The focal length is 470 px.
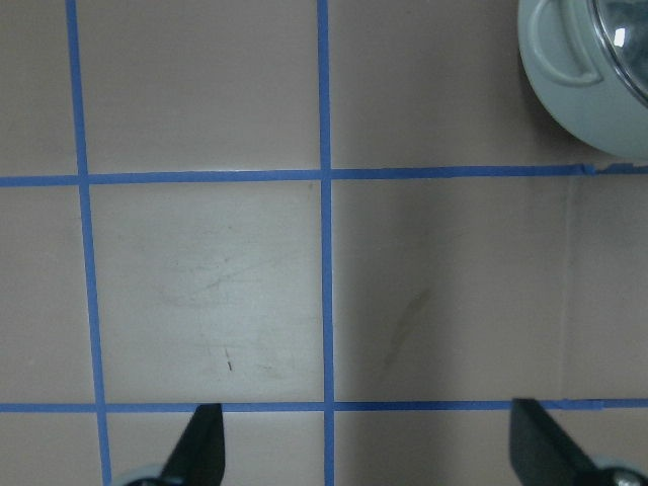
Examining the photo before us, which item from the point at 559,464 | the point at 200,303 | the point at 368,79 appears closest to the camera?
the point at 559,464

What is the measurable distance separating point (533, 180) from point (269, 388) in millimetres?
335

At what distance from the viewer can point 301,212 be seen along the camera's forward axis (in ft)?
1.515

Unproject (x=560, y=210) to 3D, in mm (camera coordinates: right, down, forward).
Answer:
(226, -31, 455)

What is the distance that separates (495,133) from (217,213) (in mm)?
281

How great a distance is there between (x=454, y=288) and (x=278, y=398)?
213 mm

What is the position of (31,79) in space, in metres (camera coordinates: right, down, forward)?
(-0.287, -0.158, 0.451)

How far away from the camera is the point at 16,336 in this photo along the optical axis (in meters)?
0.484

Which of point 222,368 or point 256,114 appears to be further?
point 222,368

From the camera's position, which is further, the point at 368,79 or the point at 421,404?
the point at 421,404

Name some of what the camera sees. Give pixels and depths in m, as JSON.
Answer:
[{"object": "pot", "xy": [581, 96], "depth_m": 0.350}]

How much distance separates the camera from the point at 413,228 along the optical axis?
461mm

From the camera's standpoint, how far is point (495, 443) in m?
0.487

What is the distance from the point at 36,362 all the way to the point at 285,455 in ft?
0.909

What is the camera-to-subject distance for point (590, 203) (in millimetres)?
453

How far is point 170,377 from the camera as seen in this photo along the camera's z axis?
1.596ft

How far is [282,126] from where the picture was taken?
0.451 meters

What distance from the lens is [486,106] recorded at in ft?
1.458
